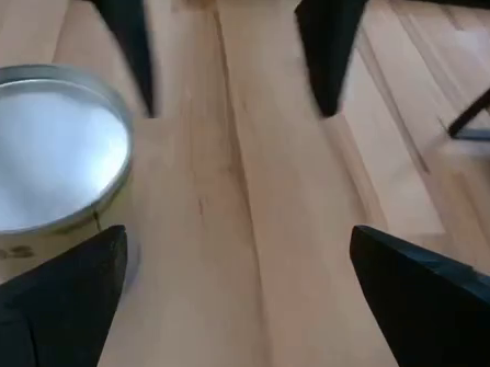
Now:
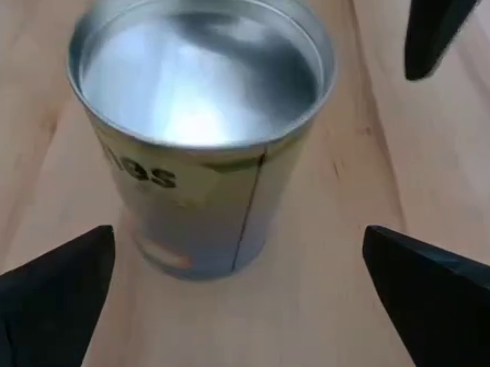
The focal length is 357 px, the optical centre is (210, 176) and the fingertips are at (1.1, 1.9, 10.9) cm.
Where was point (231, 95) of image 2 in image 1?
[57, 170]
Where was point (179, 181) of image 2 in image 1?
[34, 250]
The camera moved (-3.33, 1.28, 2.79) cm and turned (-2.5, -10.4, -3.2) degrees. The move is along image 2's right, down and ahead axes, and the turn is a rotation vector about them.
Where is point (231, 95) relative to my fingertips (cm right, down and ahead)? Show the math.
Same point in image 1: (57, 170)
Lens distortion: small
Corrected for the turn = (57, 170) rotated by (2.5, 10.4, 3.2) degrees = (130, 149)
Disparity in x = 130 − 231 = -101 px
Pixels from centre = 130 − 210 = -80 px
Depth = (focal length × move right − pixels from centre × move ahead) ÷ disparity = (357 × (-3.33) − (-80) × 2.79) ÷ (-101) = (-1188.81 − (-223.2)) ÷ (-101) = -965.61 ÷ (-101) = 9.6 cm
Right of the camera = (x − centre x) × depth ÷ focal length = (231 − 210) × 9.6 ÷ 357 = 0.6 cm
Down from the camera = (y − centre y) × depth ÷ focal length = (95 − 176) × 9.6 ÷ 357 = -2.2 cm
From the fingertips = (right, down, depth) − fingertips = (0.6, -2.2, 9.6) − (1.1, 1.9, 10.9) = (-0.5, -4.1, -1.3) cm
Between the fingers? no
